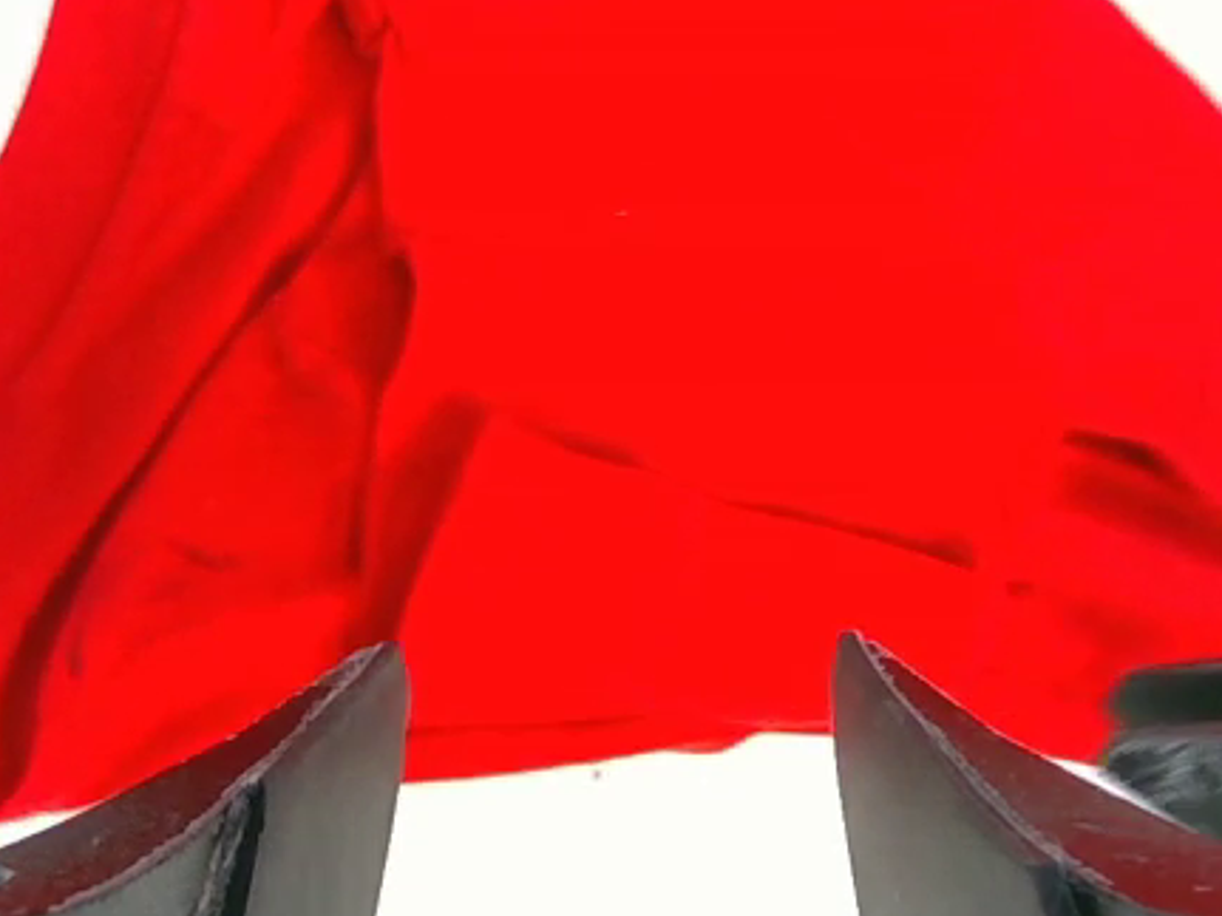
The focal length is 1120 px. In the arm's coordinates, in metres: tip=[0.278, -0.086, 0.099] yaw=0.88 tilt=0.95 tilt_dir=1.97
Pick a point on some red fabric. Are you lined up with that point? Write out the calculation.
Red fabric: pixel (605, 273)
Going straight down, the gripper lands at: (392, 602)
Error right in the picture ≈ 0.051 m
Error up in the picture ≈ 0.068 m
Picture right, in the arm's axes = (cos(yaw), sin(yaw)) = (cos(0.88), sin(0.88)) = (0.637, 0.771)
Picture up, in the arm's axes = (-sin(yaw), cos(yaw)) = (-0.771, 0.637)
Move = error right * picture right + error up * picture up = 0.051 * (0.637, 0.771) + 0.068 * (-0.771, 0.637) = (-0.020, 0.083) m
Target = tip + move = (0.278, -0.086) + (-0.020, 0.083) = (0.258, -0.003) m
Distance to move = sqrt((-0.020)^2 + 0.083^2) = 0.085 m
Lined up (within 0.02 m)? 0.085 >= 0.02, so no
